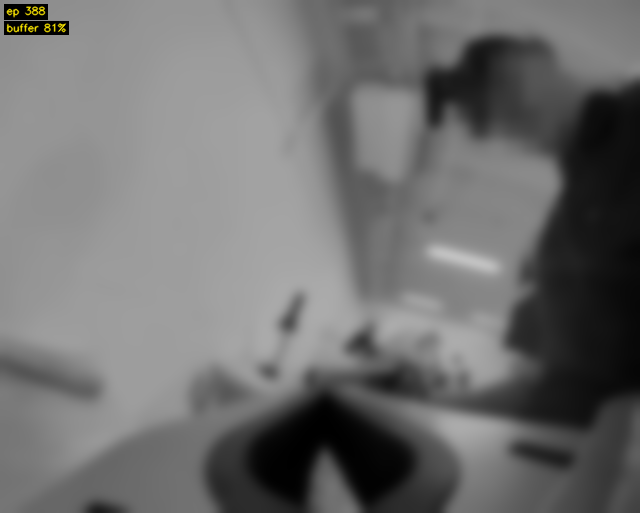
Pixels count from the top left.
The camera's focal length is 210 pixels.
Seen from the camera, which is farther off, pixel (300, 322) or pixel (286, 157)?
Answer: Pixel (300, 322)
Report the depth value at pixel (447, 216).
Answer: 3.38 m
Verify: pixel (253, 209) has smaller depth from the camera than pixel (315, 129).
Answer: Yes
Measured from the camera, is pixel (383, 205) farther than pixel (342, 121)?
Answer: Yes
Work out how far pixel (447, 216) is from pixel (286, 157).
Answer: 3.21 m
